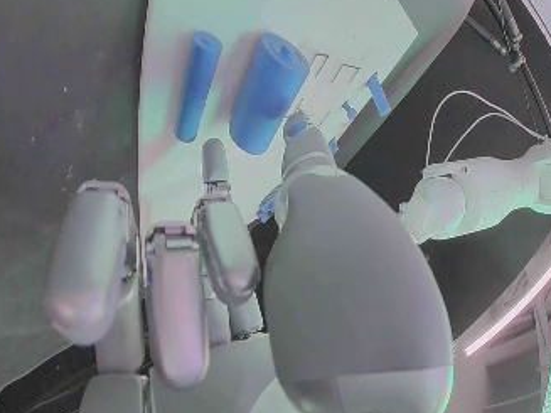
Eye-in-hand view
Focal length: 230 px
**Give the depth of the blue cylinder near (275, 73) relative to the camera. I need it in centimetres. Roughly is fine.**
~12 centimetres

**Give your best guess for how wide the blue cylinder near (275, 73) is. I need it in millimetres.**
~29 millimetres

